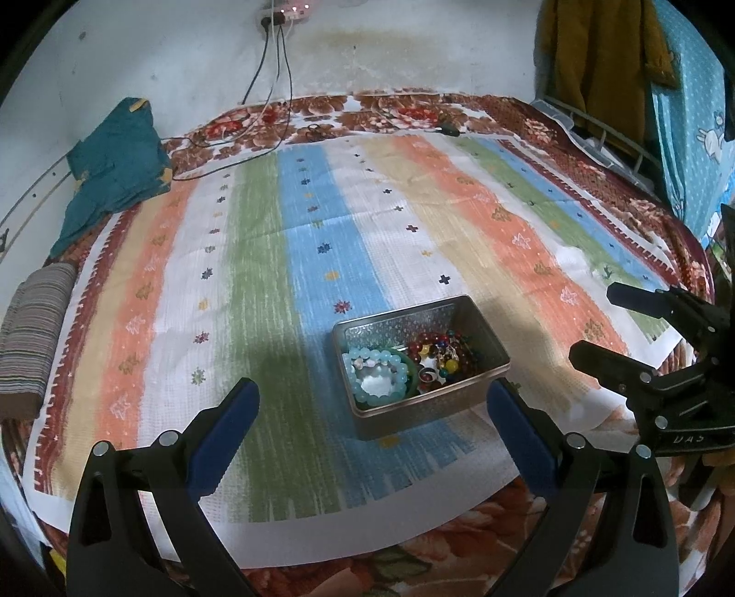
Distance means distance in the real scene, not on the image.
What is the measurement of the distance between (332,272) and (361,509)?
0.958ft

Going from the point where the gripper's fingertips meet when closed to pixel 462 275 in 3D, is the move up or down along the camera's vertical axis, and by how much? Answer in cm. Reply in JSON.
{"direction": "up", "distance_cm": 7.3}

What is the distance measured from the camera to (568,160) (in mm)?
763

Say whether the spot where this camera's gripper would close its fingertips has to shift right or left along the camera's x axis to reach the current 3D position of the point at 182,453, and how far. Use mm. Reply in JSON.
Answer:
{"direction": "left", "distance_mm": 55}

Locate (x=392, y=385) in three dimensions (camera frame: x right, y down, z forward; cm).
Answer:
(2.0, 8.3, 27.5)

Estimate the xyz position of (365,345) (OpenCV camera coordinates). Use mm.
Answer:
(-7, 44, 288)

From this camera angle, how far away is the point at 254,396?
4.10 inches

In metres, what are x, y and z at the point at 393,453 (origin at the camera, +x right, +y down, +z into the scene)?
(0.019, 0.133, 0.224)

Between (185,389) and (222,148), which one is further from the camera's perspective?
(222,148)

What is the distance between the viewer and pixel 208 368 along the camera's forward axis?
0.277 m

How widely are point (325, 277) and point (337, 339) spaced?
0.144m

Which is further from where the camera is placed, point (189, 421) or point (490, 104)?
point (490, 104)

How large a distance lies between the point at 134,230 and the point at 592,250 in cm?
99.6

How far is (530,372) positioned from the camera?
0.275 m

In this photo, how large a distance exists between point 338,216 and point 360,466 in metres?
0.382

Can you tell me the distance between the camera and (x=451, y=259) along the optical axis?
0.399 metres

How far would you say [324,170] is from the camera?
58.0 cm

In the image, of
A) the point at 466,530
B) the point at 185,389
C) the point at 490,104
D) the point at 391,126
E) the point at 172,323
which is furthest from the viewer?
the point at 490,104

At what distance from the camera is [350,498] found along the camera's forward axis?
0.193 metres

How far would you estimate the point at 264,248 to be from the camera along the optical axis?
41.3cm

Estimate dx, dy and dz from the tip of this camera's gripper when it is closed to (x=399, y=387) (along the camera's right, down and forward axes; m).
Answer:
(0.027, 0.049, 0.138)

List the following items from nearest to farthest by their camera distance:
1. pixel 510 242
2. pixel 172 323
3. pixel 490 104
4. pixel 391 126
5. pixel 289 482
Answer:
pixel 289 482, pixel 172 323, pixel 510 242, pixel 391 126, pixel 490 104

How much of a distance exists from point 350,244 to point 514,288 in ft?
0.821

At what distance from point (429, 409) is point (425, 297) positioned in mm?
167

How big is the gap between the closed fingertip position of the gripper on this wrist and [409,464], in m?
0.136

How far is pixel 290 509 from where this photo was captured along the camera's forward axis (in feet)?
0.602

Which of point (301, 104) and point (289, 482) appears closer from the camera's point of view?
point (289, 482)
